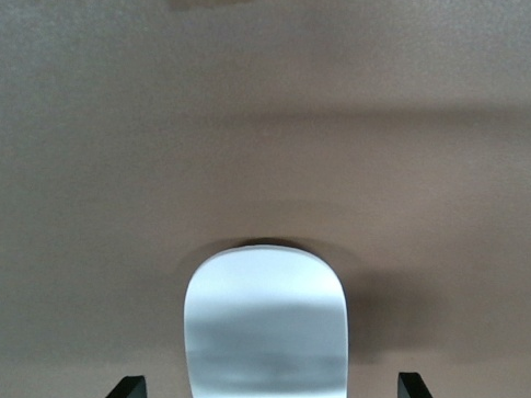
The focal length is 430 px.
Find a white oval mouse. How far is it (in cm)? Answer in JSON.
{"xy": [265, 313], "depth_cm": 15.2}
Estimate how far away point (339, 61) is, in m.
0.122
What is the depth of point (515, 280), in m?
0.155
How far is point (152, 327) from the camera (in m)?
0.171
